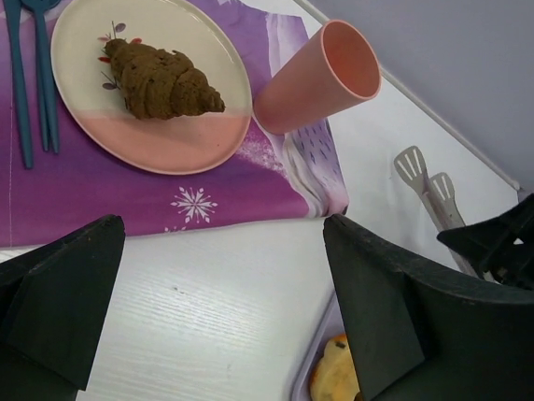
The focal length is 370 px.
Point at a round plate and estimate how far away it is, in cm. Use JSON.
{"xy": [180, 146], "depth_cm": 35.8}
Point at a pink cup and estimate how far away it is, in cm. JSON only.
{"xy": [331, 76], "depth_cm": 33.2}
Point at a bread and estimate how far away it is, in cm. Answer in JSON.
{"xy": [333, 381], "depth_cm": 35.4}
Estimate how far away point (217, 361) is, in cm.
33.0
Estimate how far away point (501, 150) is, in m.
0.787
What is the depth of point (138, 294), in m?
0.307
